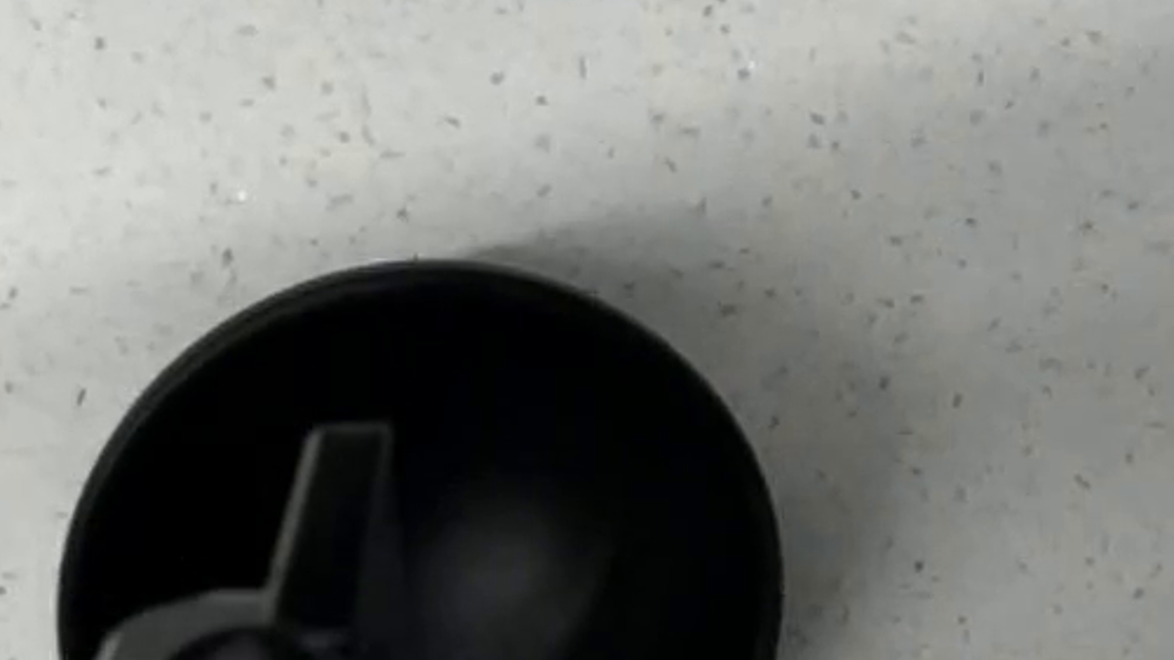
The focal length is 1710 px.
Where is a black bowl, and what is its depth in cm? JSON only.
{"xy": [585, 527], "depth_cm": 34.0}
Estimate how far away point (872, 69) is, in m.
0.338
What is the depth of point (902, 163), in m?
0.344
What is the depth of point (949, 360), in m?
0.356
